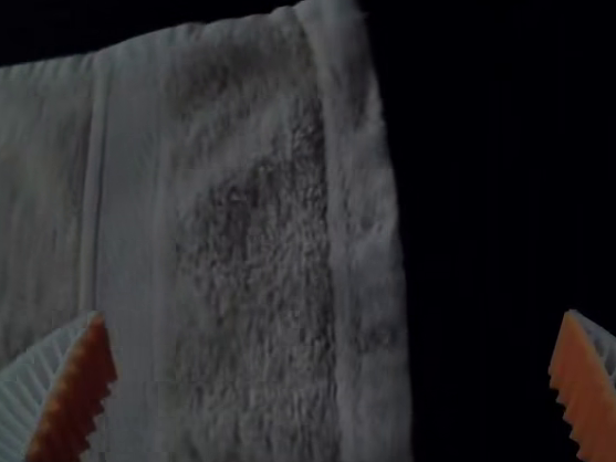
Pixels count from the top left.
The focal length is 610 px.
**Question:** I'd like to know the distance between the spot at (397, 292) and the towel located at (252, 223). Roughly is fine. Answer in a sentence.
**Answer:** In the real scene, the spot at (397, 292) and the towel located at (252, 223) are separated by 4 cm, point to point.

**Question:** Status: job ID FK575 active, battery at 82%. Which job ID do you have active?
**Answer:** Job ID FK575

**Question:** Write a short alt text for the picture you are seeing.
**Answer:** A pale towel in dim light between two ridged gripper fingers.

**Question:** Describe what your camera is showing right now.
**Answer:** In a dimly lit view, a greyish towel with a woven band and stitched edges lies against a black background, with your orange-tipped gripper fingers at the lower left and right.

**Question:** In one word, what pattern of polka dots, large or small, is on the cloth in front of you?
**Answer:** None

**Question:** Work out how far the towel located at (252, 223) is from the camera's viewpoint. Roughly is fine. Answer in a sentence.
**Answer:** The camera depth at the towel located at (252, 223) is 16 cm.

